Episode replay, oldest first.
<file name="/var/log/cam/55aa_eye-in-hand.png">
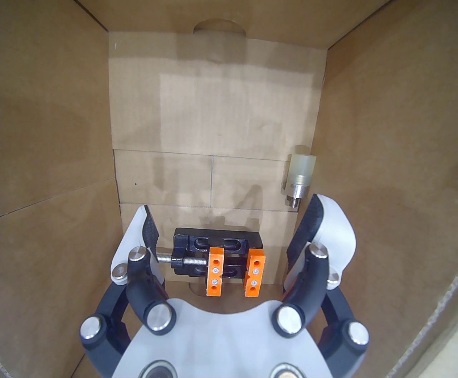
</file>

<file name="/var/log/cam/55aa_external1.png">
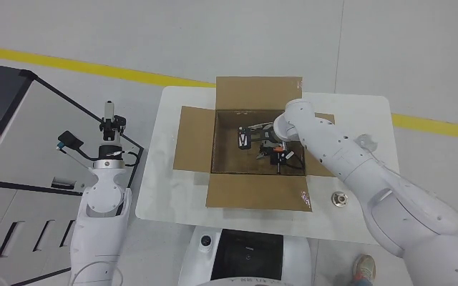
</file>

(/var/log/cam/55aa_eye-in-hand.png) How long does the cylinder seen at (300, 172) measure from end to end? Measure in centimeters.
6.0 centimeters

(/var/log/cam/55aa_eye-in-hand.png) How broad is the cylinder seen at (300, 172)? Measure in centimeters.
2.4 centimeters

